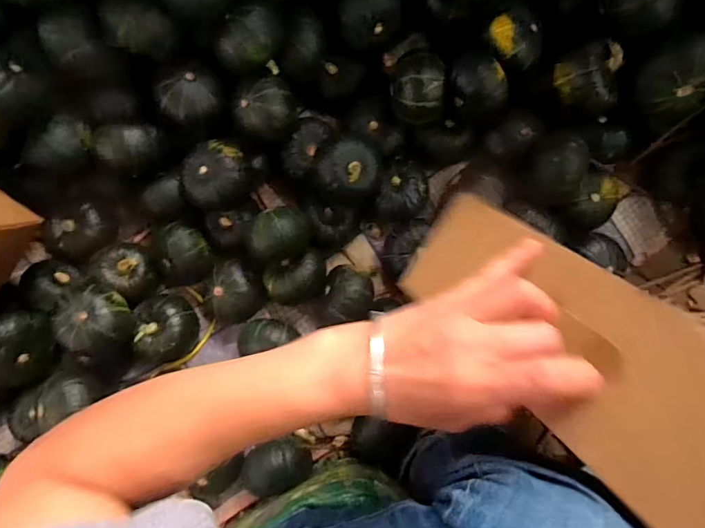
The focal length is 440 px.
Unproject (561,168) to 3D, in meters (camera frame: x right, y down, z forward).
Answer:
(0.246, -0.112, 0.529)

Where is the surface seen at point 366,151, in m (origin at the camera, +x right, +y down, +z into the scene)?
(0.017, -0.140, 0.558)

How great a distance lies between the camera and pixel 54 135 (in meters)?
0.545

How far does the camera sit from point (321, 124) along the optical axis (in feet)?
2.024

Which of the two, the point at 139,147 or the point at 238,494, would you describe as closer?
the point at 139,147

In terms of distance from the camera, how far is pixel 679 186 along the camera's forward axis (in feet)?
2.038

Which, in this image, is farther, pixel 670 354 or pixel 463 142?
pixel 463 142

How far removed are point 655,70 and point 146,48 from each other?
60.1 centimetres

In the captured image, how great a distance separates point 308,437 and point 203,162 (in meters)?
0.389

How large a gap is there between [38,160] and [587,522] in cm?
64.1

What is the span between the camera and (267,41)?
0.519 m

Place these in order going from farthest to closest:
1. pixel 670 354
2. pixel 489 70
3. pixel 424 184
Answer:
pixel 424 184
pixel 489 70
pixel 670 354

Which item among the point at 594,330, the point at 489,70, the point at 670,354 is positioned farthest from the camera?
the point at 489,70

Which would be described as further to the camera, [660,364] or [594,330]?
[594,330]

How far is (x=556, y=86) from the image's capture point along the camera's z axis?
0.574 m

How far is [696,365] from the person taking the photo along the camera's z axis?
19.9 centimetres

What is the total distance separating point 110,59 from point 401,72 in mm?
345

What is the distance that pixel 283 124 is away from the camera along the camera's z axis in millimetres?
578

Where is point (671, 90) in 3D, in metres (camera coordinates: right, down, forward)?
(0.377, -0.204, 0.534)

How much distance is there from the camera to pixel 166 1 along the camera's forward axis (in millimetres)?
490

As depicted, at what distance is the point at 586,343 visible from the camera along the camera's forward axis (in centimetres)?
23.2

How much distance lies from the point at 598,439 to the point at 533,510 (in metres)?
0.047

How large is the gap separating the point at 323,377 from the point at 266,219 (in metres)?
0.327
